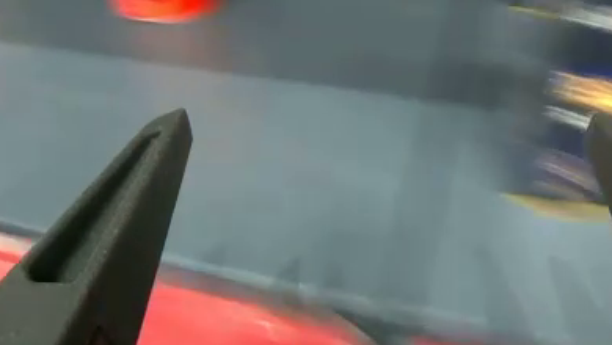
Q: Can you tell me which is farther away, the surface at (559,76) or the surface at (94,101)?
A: The surface at (94,101).
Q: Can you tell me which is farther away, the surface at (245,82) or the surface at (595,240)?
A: The surface at (245,82).
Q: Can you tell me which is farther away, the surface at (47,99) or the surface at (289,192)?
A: The surface at (47,99).
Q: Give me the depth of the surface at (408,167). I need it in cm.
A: 25.5 cm.
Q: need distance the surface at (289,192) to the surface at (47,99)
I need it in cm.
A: 17.1 cm.
